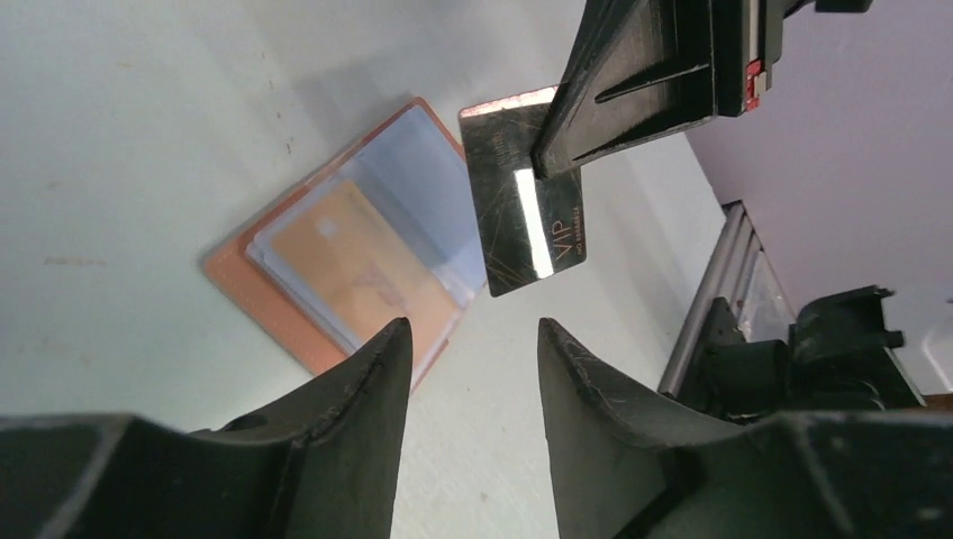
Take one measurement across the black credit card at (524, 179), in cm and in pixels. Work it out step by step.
Actual size: about 7.9 cm
Edge pixels: (510, 98), (543, 278)
Apparent size = sqrt((543 - 510)^2 + (278 - 98)^2) = 183 px
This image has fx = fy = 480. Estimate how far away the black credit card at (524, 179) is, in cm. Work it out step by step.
Depth = focal length * actual size / apparent size = 480 * 7.9 / 183 = 20.7 cm
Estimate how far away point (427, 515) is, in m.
0.224
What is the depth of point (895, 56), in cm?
50.2
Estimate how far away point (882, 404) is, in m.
0.339
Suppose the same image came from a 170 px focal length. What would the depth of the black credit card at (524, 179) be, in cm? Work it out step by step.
Depth = focal length * actual size / apparent size = 170 * 7.9 / 183 = 7.3 cm
